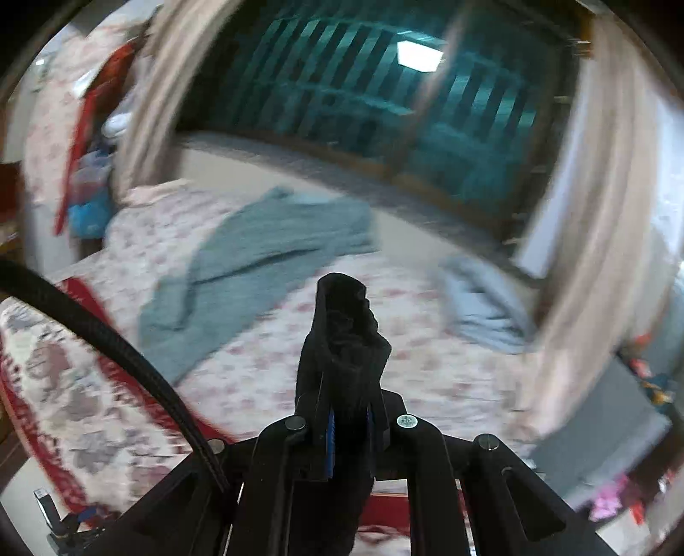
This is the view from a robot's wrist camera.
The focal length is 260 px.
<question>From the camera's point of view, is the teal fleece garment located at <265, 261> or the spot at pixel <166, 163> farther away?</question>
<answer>spot at pixel <166, 163></answer>
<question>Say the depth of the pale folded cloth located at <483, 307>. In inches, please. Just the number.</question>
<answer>23.3</answer>
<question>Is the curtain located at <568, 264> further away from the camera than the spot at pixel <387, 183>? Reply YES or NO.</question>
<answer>NO.</answer>
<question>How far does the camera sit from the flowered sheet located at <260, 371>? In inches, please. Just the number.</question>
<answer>25.1</answer>
